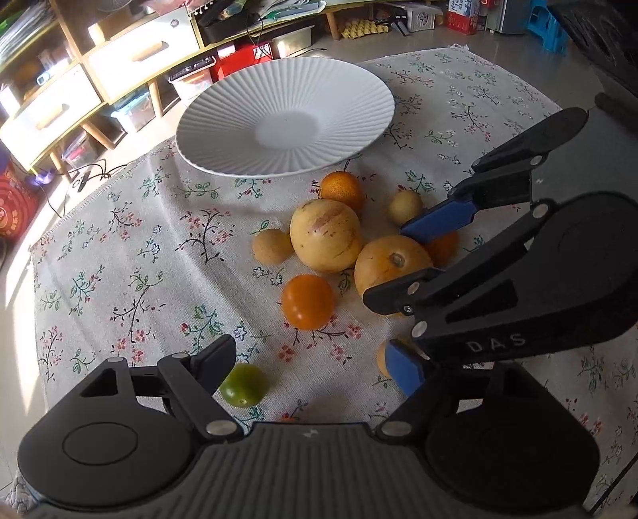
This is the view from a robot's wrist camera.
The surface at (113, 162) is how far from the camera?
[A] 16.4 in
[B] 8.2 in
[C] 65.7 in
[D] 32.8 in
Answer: [D] 32.8 in
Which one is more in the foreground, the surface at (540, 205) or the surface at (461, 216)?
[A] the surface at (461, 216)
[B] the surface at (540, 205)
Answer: [B] the surface at (540, 205)
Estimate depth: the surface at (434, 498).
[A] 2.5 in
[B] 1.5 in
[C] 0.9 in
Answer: [B] 1.5 in
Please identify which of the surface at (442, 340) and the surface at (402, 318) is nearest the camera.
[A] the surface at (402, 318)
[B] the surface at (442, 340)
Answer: [B] the surface at (442, 340)
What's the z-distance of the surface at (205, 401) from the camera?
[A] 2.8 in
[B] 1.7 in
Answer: [A] 2.8 in
